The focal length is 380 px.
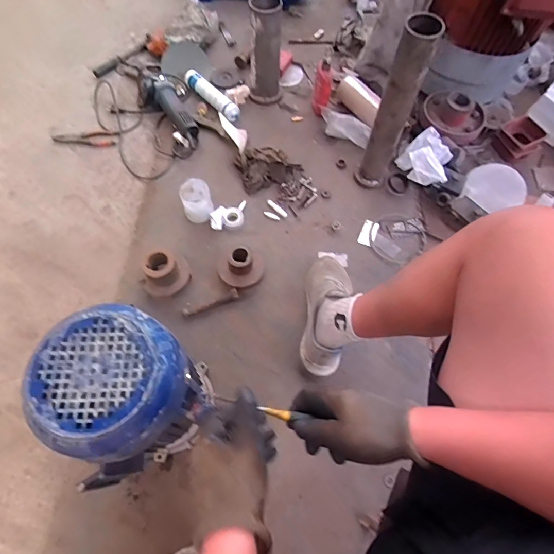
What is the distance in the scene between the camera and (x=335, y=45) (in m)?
1.51

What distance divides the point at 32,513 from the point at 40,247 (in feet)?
2.13

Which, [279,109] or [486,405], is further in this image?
[279,109]

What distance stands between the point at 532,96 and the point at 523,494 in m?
1.64

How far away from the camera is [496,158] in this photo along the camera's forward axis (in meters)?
1.29

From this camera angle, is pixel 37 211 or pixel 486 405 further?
pixel 37 211

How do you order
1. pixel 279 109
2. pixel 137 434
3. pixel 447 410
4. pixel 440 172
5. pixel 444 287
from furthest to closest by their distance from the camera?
pixel 279 109
pixel 440 172
pixel 444 287
pixel 137 434
pixel 447 410

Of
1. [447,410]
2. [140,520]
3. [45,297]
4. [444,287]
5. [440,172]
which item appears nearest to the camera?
[447,410]

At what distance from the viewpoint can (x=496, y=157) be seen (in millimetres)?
1291

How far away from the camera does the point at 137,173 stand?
1172mm

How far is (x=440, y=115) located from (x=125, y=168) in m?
1.01

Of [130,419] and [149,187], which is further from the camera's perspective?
[149,187]

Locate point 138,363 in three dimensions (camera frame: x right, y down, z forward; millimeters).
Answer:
(-167, 104, 465)

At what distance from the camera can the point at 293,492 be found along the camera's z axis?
0.82 m

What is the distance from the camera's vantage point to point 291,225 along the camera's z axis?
110.4 centimetres

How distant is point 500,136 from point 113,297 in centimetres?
131.6

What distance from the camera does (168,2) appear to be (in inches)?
64.78

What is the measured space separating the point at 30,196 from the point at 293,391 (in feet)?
3.11

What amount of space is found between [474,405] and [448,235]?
0.74 metres

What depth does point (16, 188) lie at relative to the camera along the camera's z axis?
1.15 metres

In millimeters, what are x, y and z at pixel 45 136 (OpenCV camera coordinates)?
(-745, -452, 1236)

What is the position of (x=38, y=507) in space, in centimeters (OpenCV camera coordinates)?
(-49.8, 48.2, 80.5)

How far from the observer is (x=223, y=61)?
143.3 cm
